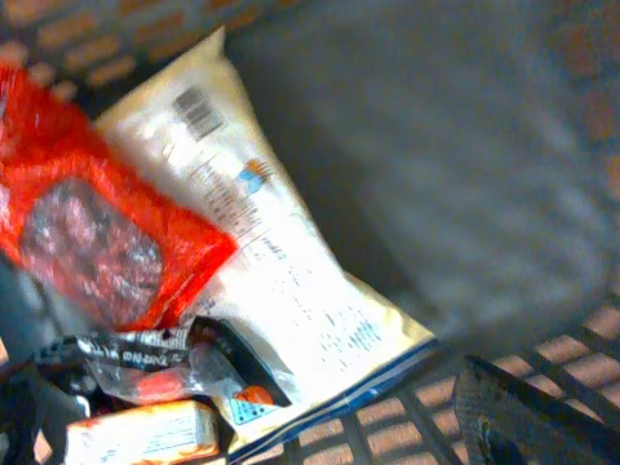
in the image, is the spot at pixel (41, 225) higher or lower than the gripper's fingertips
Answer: Higher
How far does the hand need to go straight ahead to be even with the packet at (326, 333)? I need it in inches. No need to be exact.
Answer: 4 in
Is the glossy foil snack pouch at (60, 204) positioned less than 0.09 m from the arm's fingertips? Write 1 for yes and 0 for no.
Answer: 0
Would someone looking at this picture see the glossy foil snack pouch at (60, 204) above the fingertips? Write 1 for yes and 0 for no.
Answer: 1
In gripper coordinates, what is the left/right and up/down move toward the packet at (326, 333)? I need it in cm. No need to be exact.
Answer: Right 4 cm; down 7 cm
